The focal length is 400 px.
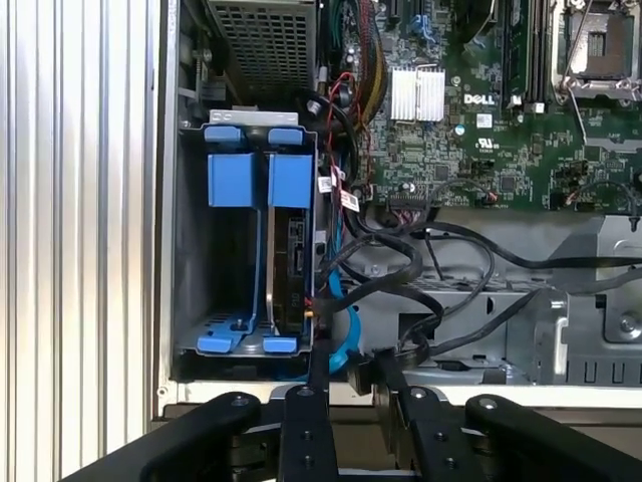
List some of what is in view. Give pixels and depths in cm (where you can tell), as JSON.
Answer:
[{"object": "thin blue cable", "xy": [351, 327]}, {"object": "empty blue carrier", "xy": [232, 181], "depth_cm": 19.8}, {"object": "green motherboard", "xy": [471, 131], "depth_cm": 33.8}]

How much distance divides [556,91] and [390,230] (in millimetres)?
188

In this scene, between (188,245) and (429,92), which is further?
(429,92)

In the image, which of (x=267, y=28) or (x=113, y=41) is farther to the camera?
(x=113, y=41)

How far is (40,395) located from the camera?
0.338 meters

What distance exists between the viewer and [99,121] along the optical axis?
0.339 m

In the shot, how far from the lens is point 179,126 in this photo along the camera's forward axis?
19.4cm

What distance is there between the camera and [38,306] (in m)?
0.338

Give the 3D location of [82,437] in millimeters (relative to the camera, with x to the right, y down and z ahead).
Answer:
(-207, 166, 341)

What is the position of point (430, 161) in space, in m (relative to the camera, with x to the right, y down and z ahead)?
(0.094, -0.072, 0.338)

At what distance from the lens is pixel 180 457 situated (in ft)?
0.269

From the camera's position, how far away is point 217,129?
192 mm

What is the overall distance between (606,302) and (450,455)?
0.822ft

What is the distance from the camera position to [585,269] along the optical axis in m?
0.269

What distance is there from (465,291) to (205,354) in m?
0.169

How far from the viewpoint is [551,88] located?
33.8 cm

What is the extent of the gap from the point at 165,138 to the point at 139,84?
0.199 metres

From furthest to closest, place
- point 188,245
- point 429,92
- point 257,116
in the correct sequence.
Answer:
1. point 429,92
2. point 188,245
3. point 257,116
